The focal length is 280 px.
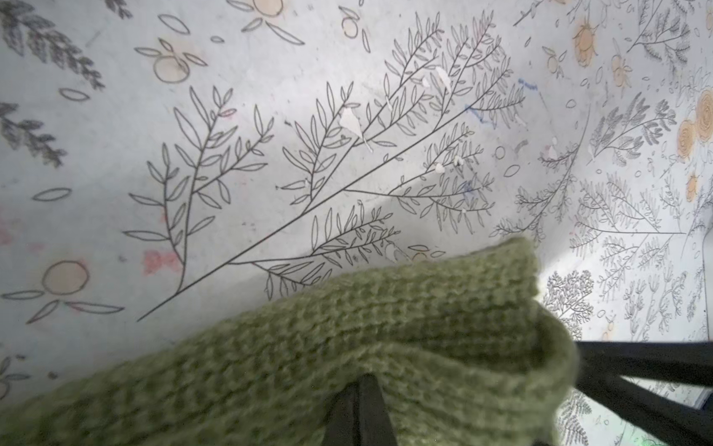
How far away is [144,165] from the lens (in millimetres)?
75

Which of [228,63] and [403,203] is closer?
[228,63]

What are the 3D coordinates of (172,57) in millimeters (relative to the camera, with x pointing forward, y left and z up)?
(76, 49, 41)

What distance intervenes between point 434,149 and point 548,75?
80 millimetres

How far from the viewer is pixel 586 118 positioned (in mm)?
159

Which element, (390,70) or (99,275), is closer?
(99,275)

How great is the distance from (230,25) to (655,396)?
17.6 cm

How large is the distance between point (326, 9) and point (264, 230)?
0.228 feet

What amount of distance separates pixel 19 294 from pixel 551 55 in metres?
0.213

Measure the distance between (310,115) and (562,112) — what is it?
13.6cm

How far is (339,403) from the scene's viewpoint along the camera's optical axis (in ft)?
0.256

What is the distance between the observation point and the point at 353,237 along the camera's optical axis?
10.3 cm

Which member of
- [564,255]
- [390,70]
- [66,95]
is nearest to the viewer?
[66,95]

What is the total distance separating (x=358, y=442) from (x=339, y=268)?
4.8 centimetres

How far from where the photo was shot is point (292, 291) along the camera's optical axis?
0.094 m

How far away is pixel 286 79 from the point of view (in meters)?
0.089

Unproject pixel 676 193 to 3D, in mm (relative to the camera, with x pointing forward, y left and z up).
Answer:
(217, -242, 21)

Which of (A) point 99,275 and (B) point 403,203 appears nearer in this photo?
(A) point 99,275

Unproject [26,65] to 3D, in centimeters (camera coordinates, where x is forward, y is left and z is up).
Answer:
(6.4, 7.4, 3.3)

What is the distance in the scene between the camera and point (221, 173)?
0.083 m

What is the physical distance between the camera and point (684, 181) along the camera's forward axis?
22.1 centimetres

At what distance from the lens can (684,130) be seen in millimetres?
215

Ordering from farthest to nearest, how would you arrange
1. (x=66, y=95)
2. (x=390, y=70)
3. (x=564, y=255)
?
1. (x=564, y=255)
2. (x=390, y=70)
3. (x=66, y=95)
